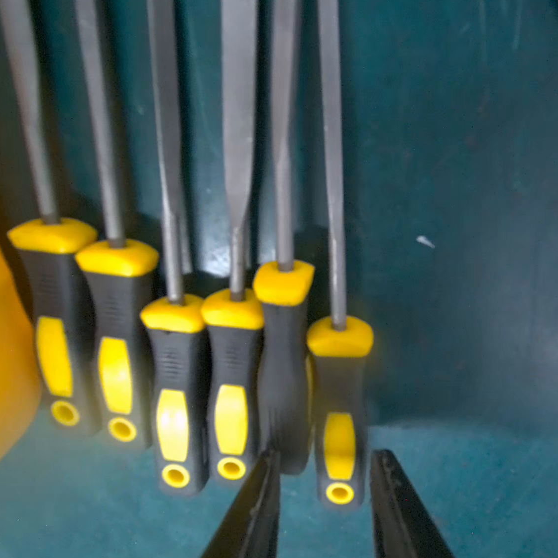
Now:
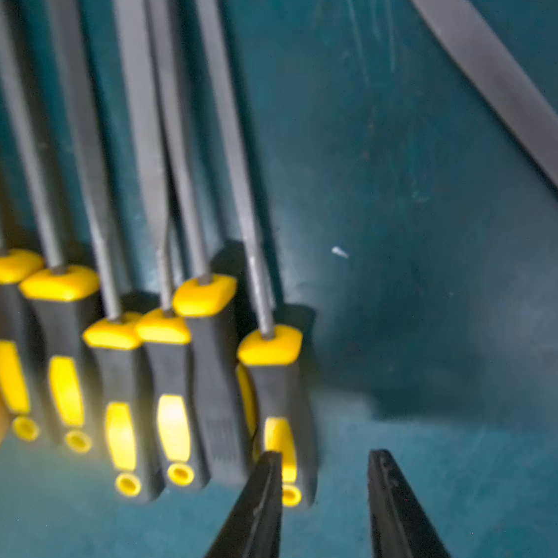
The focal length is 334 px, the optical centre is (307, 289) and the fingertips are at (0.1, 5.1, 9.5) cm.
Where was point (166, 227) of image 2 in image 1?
[247, 203]
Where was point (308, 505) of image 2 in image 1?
[358, 504]
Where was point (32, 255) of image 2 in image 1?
[87, 226]
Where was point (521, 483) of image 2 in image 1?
out of view
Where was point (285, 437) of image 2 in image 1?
[347, 433]
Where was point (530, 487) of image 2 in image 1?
out of view
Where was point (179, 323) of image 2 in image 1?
[250, 308]
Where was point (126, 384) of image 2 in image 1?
[182, 370]
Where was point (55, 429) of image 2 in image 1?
[97, 416]
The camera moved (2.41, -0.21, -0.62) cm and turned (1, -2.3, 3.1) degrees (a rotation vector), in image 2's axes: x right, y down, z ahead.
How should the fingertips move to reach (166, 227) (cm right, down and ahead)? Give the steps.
Same point in image 1: (247, 203)
Lens distortion: small
With the camera's turn undone = (247, 203) rotated by (-1, 2.3, -3.1) degrees = (257, 213)
Shift in x = 257 - 166 = 91 px
Pixels from centre = 257 - 307 = -50 px
Depth = (focal length · move right - pixels from centre · move ahead) / shift = (334 · 2.41 - (-50) · (-0.62)) / 91 = (804.94 - 31) / 91 = 773.94 / 91 = 8.5 cm
Right of the camera = (x - centre x) · depth / focal length = (166 - 307) · 8.5 / 334 = -3.6 cm
Down from the camera = (y - centre y) · depth / focal length = (227 - 289) · 8.5 / 334 = -1.6 cm
From the fingertips = (right, down, depth) - fingertips = (-3.6, -1.6, 8.5) - (0.1, 5.1, 9.5) = (-3.7, -6.7, -1.0) cm
Between the fingers? no
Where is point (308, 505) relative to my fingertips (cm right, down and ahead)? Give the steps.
Same point in image 1: (358, 504)
Lens distortion: small
With the camera's turn undone = (358, 504) rotated by (-1, 2.3, -3.1) degrees = (384, 511)
Shift in x = 384 - 308 = 76 px
Pixels from centre = 384 - 307 = 77 px
Depth = (focal length · move right - pixels from centre · move ahead) / shift = (334 · 2.41 - 77 · (-0.62)) / 76 = (804.94 - (-47.74)) / 76 = 852.68 / 76 = 11.2 cm
Right of the camera ≈ 0.0 cm
Down from the camera ≈ 6.8 cm
From the fingertips = (right, down, depth) - fingertips = (0.0, 6.8, 11.2) - (0.1, 5.1, 9.5) = (-0.1, 1.7, 1.7) cm
Between the fingers? no
